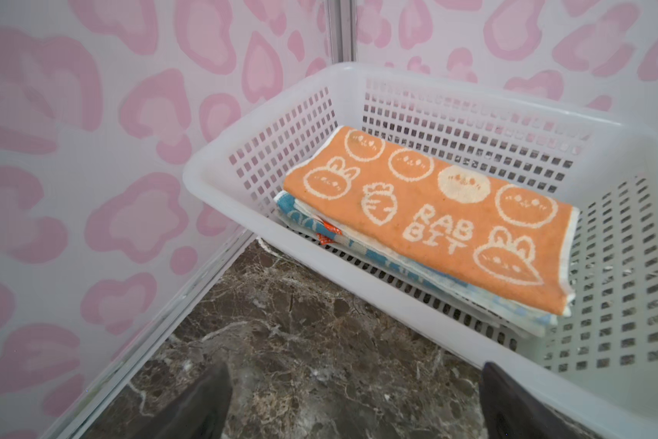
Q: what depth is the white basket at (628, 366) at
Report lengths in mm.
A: I'd estimate 139 mm.
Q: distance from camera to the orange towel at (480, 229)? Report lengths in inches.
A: Its depth is about 9.0 in.
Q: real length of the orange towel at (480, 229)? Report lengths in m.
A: It comes to about 0.255 m.
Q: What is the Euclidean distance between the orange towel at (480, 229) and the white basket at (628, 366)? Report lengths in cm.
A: Roughly 11.8 cm in a straight line.
